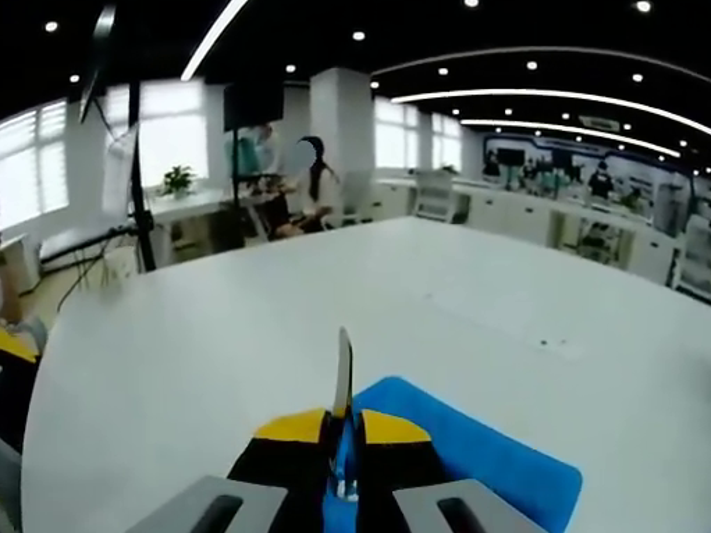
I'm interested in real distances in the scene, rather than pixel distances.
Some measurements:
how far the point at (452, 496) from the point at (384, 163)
5.76 m

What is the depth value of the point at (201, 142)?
3.81 m

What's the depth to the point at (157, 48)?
2.30 m

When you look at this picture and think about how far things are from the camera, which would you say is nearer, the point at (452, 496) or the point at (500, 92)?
the point at (452, 496)

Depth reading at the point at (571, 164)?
4.05 m

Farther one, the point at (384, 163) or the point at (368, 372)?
the point at (384, 163)

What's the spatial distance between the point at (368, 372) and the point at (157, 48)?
4.29 m

